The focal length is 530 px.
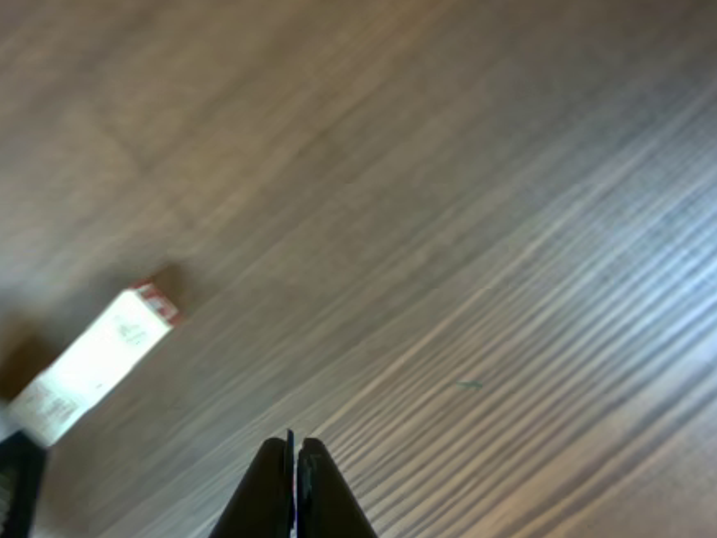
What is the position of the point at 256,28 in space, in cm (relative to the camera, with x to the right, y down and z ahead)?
(-5.3, -12.4, 26.9)

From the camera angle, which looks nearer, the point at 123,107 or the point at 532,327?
the point at 123,107

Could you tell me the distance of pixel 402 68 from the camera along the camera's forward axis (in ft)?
0.919

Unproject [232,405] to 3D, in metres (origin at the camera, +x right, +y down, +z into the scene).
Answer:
(-0.071, 0.077, 0.292)

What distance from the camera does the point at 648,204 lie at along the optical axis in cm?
30.6

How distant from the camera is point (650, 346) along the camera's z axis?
317mm

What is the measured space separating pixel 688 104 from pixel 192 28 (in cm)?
26.3

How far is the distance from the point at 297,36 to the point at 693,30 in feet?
0.673

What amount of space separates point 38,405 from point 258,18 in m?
0.226

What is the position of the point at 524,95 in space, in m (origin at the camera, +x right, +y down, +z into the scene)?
(0.086, -0.091, 0.290)

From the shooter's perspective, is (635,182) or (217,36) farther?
(635,182)

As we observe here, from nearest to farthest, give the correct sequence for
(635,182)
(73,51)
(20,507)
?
(20,507)
(73,51)
(635,182)

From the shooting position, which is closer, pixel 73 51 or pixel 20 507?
pixel 20 507

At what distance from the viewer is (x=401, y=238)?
29.1 cm

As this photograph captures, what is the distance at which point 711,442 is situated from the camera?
12.95 inches

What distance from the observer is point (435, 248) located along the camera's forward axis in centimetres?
29.4

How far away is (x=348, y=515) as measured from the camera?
0.215ft

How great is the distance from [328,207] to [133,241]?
0.107 m

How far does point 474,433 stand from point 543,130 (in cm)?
17.0

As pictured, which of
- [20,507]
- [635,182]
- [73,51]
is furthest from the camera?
[635,182]

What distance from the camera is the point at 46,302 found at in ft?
0.893

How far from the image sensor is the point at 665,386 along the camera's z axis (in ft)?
1.053

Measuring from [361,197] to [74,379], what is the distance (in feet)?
0.569
